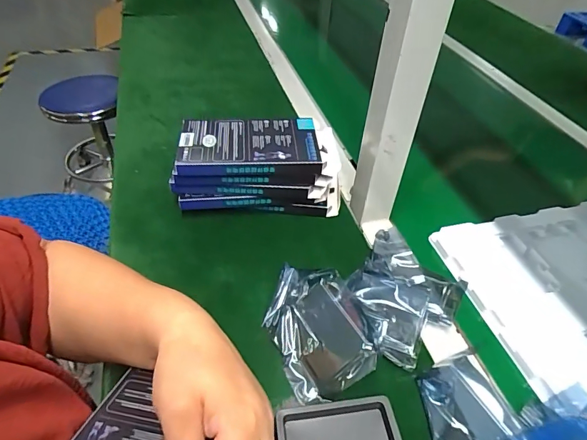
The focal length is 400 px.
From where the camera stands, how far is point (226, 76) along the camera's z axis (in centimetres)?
80.3

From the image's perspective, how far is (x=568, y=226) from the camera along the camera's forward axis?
52.4 cm

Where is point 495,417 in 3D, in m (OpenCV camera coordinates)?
(0.174, 0.171, 0.347)

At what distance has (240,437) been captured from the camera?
0.217 m

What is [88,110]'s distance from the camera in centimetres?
142.2

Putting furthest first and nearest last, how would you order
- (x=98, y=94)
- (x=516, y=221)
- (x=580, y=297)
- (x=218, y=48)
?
1. (x=98, y=94)
2. (x=218, y=48)
3. (x=516, y=221)
4. (x=580, y=297)

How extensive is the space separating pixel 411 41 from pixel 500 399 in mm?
339

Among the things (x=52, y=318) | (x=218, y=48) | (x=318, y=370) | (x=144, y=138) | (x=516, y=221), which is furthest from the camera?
(x=218, y=48)

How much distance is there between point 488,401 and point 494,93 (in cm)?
66.8

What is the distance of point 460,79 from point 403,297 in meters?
0.624

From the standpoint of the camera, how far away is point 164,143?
0.615 metres

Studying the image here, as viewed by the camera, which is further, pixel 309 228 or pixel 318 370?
pixel 309 228

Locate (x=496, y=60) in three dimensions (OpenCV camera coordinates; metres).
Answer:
(0.474, -0.373, 0.939)

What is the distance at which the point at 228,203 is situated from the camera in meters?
0.492

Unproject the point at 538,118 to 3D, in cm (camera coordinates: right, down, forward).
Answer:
(45.0, -18.5, 73.8)

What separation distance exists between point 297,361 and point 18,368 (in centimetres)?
21.7

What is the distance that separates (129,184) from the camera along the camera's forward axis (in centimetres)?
55.7

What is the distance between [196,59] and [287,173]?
51.6 centimetres

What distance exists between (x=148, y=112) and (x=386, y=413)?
59.2 cm

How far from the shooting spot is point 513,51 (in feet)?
3.118

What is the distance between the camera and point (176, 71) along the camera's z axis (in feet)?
2.675

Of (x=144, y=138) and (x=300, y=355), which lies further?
(x=144, y=138)

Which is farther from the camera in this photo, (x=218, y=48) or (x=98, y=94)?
(x=98, y=94)
